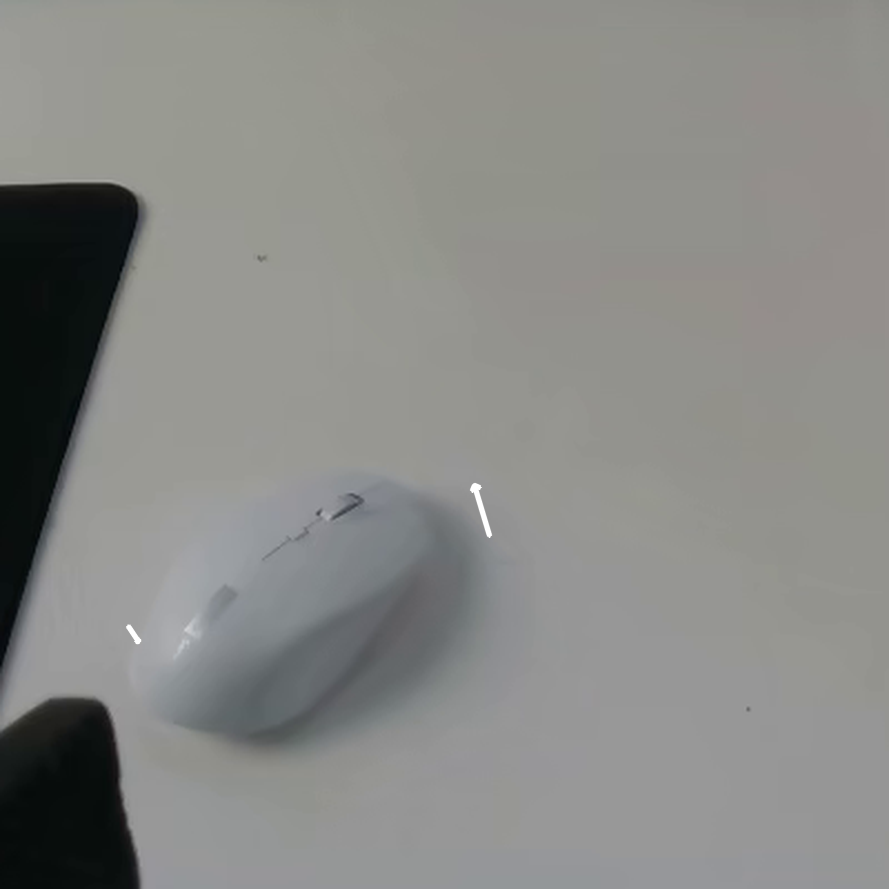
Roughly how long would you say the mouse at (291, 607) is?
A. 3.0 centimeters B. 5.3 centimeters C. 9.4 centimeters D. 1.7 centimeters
C. 9.4 centimeters
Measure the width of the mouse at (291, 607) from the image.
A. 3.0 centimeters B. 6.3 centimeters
B. 6.3 centimeters
